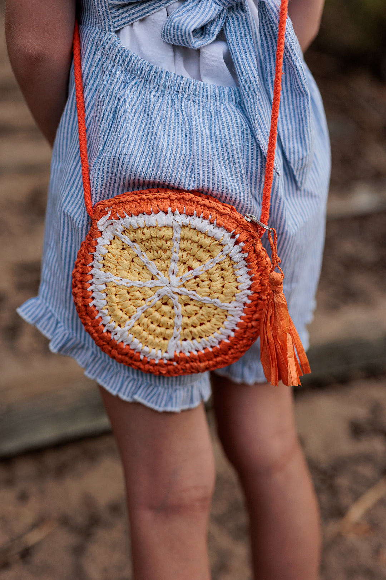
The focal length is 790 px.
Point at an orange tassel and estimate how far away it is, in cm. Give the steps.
Pixel: (279, 334)
Edges: (269, 232), (286, 384)
Span in the image = √((286 − 269)² + (384 − 232)²) = 153 px
Physical span ≈ 12.1 cm
Distance = focal length × physical span / span in the image = 790 × 12.1 / 153 = 62.5 cm
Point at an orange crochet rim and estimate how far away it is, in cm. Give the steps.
Pixel: (187, 209)
Edges: (81, 247), (263, 308)
Span in the image = √((263 − 81)² + (308 − 247)²) = 192 px
Physical span ≈ 14.9 cm
Distance = focal length × physical span / span in the image = 790 × 14.9 / 192 = 61.3 cm
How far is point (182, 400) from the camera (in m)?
0.655
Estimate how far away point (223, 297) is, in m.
0.621
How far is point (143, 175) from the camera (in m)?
0.592
